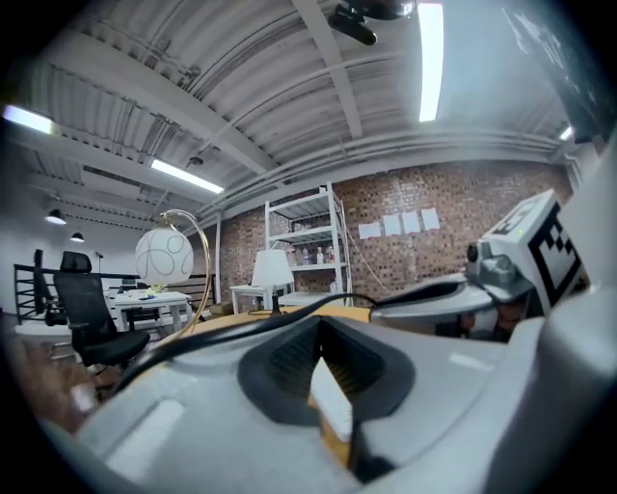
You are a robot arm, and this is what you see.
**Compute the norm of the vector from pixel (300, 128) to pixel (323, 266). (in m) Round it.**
1.8 m

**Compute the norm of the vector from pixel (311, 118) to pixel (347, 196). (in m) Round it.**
1.2 m

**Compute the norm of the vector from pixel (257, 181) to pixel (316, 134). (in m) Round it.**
1.2 m

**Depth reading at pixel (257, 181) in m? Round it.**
2.3 m

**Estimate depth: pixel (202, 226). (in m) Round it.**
3.3 m

